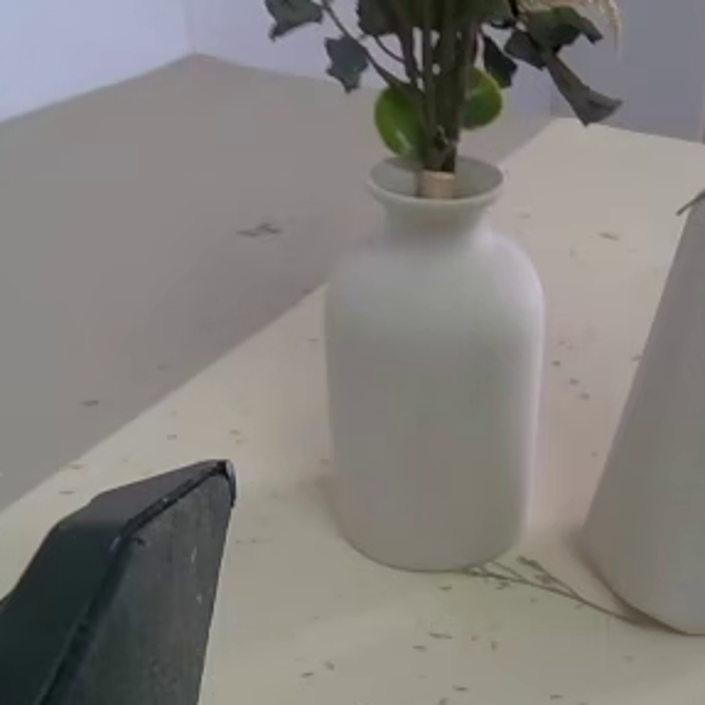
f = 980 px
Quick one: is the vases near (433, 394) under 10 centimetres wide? yes
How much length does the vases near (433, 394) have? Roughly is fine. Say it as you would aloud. fourteen centimetres
